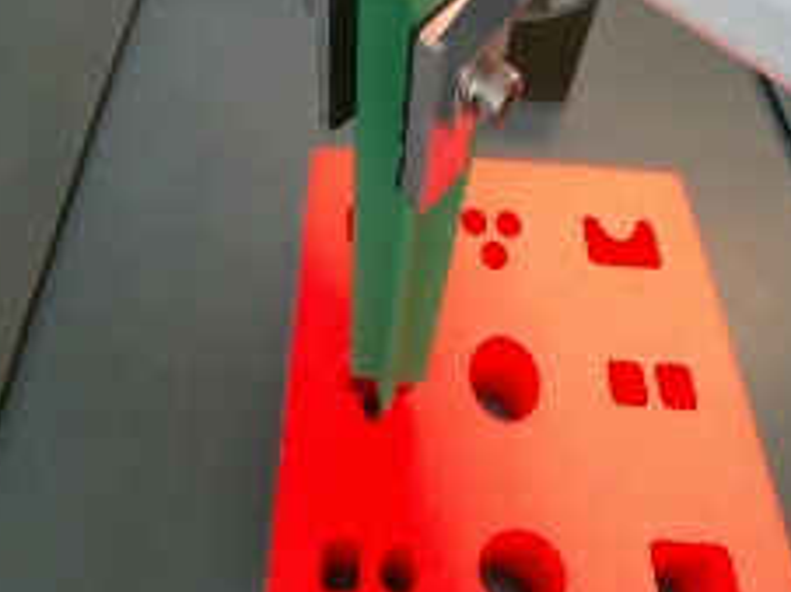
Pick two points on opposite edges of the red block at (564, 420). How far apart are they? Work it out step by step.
Physical size ≈ 22.7 cm
Edges: (288, 420), (750, 420)
Size in pixels = 750 − 288 = 462 px
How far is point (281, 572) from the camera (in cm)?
23.4
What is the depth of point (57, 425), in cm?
31.2
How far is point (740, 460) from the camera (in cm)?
25.9
